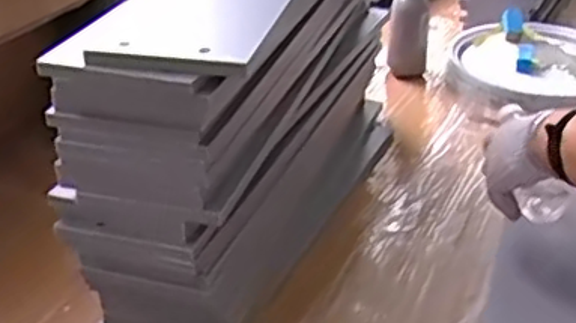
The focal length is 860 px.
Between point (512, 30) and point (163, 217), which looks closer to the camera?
point (163, 217)

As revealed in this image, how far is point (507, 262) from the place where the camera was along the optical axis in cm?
95.4

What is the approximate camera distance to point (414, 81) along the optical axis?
1.491 meters

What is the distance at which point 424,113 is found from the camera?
140.8 cm

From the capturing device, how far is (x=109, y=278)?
80.2 centimetres

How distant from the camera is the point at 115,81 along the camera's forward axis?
0.675 metres

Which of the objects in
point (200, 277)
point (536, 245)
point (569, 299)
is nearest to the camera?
point (200, 277)

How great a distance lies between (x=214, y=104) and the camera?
0.656m

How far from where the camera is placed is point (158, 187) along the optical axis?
2.368 feet

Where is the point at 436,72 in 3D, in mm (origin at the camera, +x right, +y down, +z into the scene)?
(258, -154, 1469)

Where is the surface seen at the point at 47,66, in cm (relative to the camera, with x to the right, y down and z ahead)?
(-18.8, -7.5, 68.6)

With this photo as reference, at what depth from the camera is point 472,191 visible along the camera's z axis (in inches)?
44.37

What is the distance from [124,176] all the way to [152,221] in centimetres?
4.7

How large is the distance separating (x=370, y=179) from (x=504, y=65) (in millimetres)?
393

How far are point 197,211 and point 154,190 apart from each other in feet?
0.132

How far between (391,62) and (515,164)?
1.873ft

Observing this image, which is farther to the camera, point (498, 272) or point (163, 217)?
point (498, 272)

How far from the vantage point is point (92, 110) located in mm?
697

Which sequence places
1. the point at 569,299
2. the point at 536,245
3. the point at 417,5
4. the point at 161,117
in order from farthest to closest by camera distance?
the point at 417,5 → the point at 536,245 → the point at 569,299 → the point at 161,117

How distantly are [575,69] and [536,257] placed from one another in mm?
616

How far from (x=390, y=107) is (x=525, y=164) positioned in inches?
21.93

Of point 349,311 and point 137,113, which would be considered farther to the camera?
point 349,311

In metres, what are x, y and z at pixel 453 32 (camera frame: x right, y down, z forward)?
(0.343, -0.268, 1.748)
